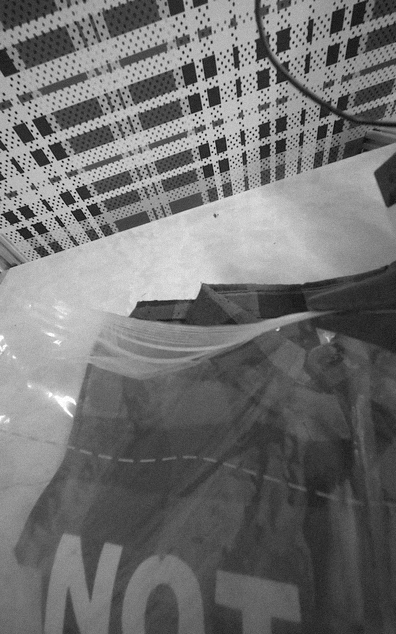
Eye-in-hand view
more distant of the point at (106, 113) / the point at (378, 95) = the point at (378, 95)
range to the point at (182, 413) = 16cm
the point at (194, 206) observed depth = 48cm
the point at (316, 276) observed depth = 23cm
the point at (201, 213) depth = 38cm
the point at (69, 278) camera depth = 34cm
